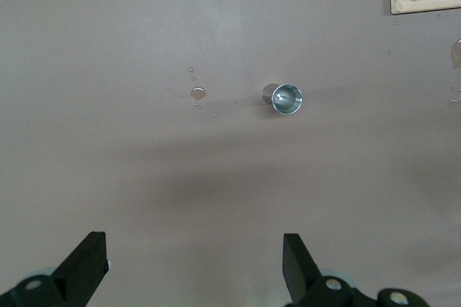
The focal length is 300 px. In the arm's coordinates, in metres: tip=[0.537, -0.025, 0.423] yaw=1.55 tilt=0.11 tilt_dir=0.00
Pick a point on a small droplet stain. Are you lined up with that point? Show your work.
Small droplet stain: at (199, 93)
Spot straight below the gripper: (209, 112)
Gap right in the picture ≈ -0.019 m
Gap up in the picture ≈ 0.038 m
Picture right, in the arm's axes = (cos(yaw), sin(yaw)) = (cos(1.55), sin(1.55)) = (0.021, 1.000)
Picture up, in the arm's axes = (-sin(yaw), cos(yaw)) = (-1.000, 0.021)
Move = gap right × picture right + gap up × picture up = -0.019 × (0.021, 1.000) + 0.038 × (-1.000, 0.021) = (-0.038, -0.018) m
New position = tip + move = (0.537, -0.025) + (-0.038, -0.018) = (0.499, -0.043) m
Length of the move = √((-0.038)² + (-0.018)²) = 0.042 m
Lined up (within 0.02 m)? 0.042 ≥ 0.02, so no
